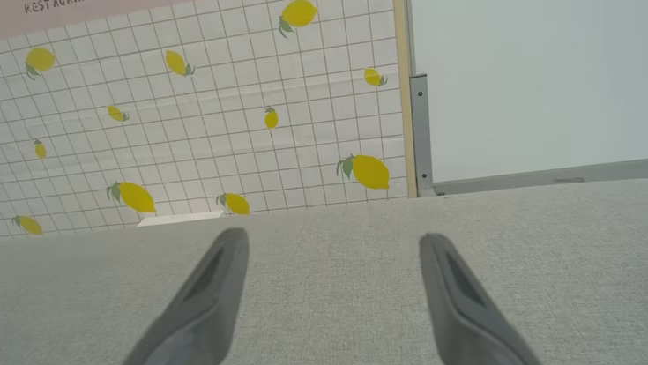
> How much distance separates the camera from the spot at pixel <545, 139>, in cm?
110.6
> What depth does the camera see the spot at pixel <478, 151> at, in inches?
44.6
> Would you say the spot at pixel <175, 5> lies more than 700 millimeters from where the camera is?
Yep
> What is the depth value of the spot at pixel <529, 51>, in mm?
1023
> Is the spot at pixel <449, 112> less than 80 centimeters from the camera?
Nope
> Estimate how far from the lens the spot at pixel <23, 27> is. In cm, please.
95.0
